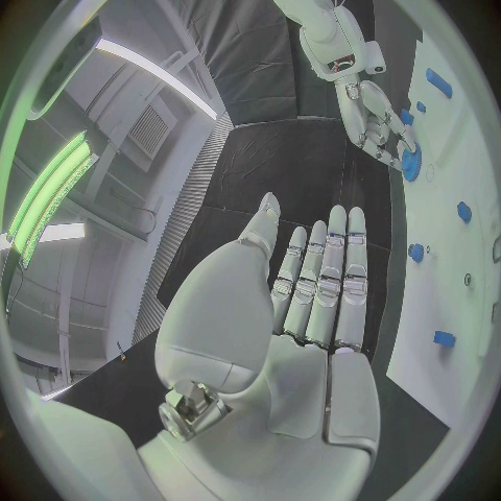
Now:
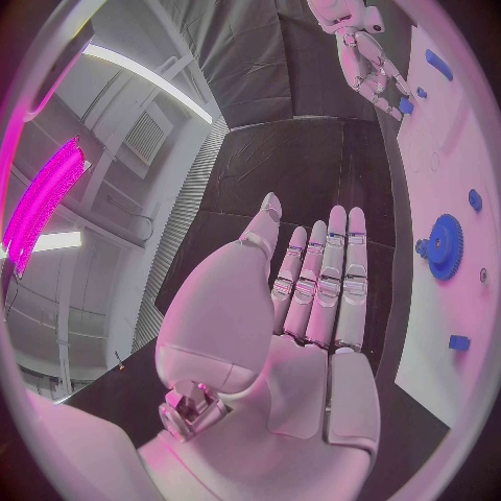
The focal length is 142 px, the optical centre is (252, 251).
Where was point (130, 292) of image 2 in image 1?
[132, 285]
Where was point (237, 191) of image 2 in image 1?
[240, 188]
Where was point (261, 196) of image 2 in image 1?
[261, 195]
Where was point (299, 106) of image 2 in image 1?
[303, 107]
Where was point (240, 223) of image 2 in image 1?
[242, 220]
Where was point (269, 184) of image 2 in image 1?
[272, 182]
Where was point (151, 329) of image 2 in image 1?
[153, 321]
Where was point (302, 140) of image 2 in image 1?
[305, 140]
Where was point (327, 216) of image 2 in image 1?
[327, 216]
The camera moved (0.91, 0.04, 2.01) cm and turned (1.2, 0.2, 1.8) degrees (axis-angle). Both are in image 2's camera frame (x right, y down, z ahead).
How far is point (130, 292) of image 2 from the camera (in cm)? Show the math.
Same point in image 1: (132, 285)
Lens distortion: too large to triangulate
Depth by eye ≈ 132.2 cm
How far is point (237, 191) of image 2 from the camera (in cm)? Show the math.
Same point in image 1: (240, 188)
Lens distortion: too large to triangulate
Depth by eye ≈ 100.1 cm
